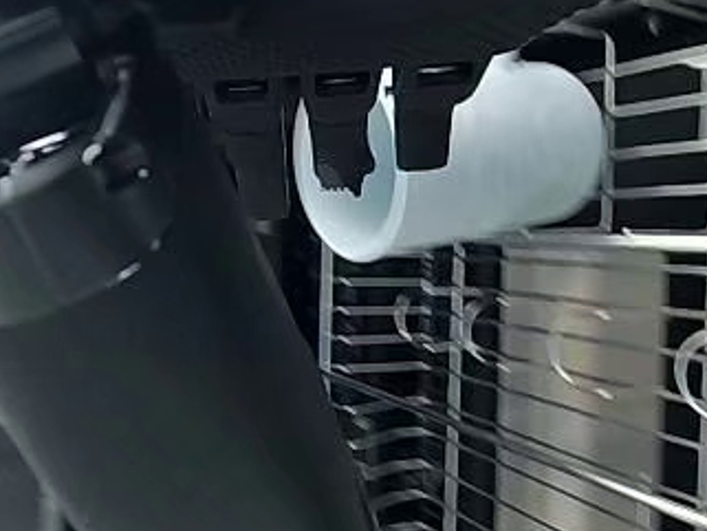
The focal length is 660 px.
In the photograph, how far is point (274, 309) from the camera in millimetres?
69

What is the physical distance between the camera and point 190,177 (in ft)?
0.192

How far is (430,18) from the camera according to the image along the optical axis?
70mm

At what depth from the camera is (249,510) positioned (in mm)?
70

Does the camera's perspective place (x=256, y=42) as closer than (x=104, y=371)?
No

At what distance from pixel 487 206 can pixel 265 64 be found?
0.182 m

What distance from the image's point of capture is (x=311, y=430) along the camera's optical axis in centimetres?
7.4

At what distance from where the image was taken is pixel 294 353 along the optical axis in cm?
7.2

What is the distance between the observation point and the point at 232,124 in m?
0.139

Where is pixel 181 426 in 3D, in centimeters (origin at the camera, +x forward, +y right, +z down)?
(6.2, -1.6, 1.5)

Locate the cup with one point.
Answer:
[476,155]

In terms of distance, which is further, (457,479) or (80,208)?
(457,479)

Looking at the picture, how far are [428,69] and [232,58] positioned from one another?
0.183ft

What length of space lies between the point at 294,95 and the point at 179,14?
79 mm

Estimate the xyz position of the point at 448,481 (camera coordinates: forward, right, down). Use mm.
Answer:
(489, 65, 152)

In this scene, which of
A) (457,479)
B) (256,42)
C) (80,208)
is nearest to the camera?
(80,208)

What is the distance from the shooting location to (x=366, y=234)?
255 millimetres

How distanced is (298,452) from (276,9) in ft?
0.150
